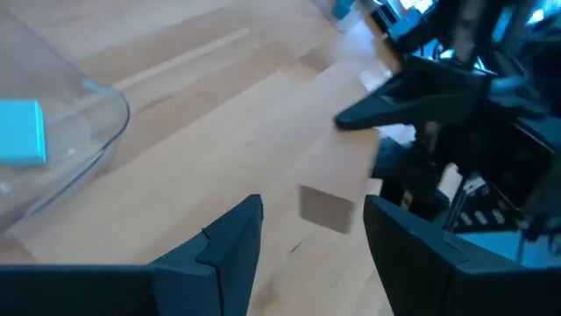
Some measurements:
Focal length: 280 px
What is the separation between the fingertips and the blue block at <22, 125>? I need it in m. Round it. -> 0.32
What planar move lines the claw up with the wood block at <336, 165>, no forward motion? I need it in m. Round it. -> 0.02 to the right and 0.00 up
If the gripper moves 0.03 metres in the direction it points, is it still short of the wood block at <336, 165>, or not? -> Yep.
